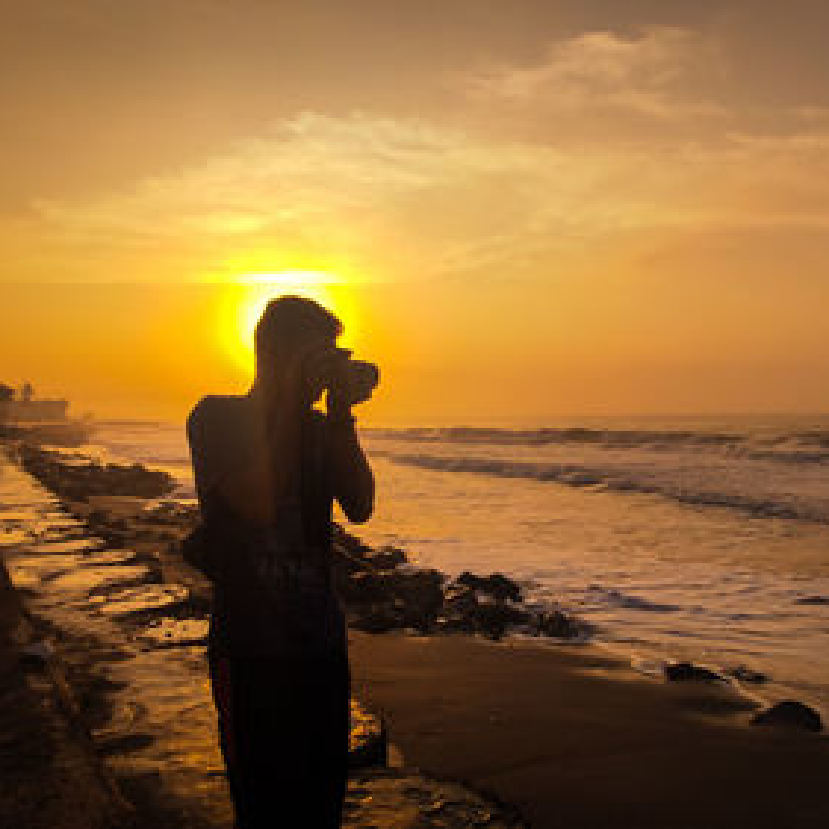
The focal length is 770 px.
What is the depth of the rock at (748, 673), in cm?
584.8
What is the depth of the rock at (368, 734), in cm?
317.0
